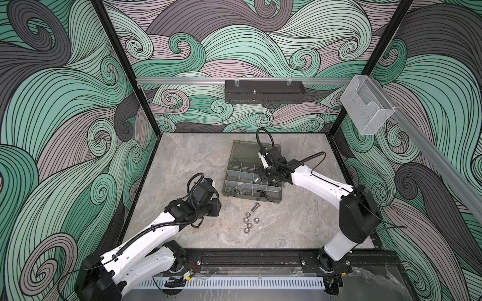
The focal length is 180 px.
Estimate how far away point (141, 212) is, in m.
0.90
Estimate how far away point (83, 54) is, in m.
0.67
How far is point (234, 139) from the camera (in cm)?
119.7
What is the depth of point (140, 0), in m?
0.73
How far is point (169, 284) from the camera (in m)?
0.72
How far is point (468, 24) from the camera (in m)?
0.54
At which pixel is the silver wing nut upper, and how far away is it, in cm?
(238, 190), 95.4 cm
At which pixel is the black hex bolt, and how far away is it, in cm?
(263, 193), 93.9 cm
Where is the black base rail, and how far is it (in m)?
(312, 259), 0.751 m
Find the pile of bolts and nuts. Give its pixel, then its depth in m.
(246, 231), 0.835 m
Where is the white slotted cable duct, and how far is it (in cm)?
(225, 282), 71.4 cm
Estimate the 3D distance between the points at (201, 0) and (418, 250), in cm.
128.6
